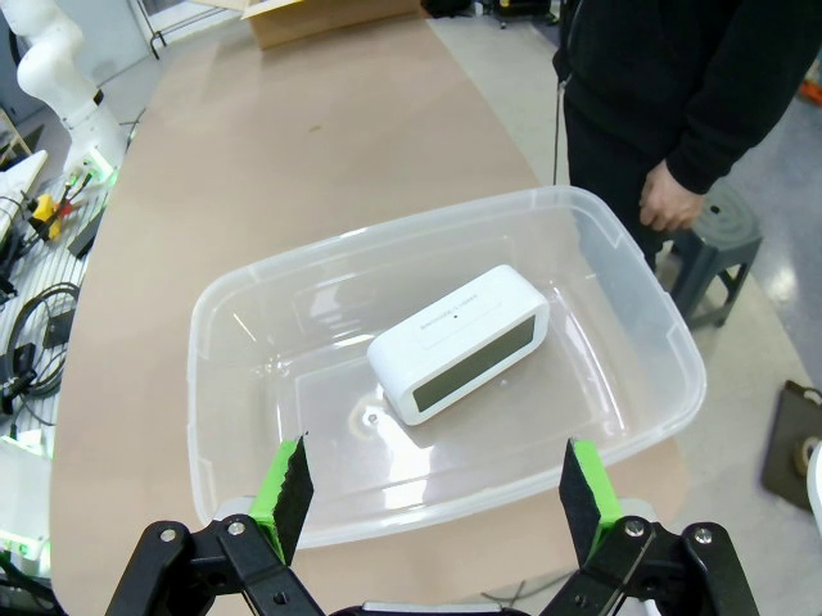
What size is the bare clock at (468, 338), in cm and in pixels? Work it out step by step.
Physical span ≈ 13.3 cm
Edges: (384, 389), (543, 294)
Apparent span = √((543 − 384)² + (389 − 294)²) = 185 px
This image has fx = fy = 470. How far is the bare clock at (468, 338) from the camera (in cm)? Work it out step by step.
Depth = focal length × physical span ÷ apparent span = 470 × 13.3 ÷ 185 = 33.8 cm
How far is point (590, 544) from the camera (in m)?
0.097
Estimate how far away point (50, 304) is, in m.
0.707
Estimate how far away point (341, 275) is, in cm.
36.3
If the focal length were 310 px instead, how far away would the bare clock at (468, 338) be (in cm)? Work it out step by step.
Depth = focal length × physical span ÷ apparent span = 310 × 13.3 ÷ 185 = 22.3 cm
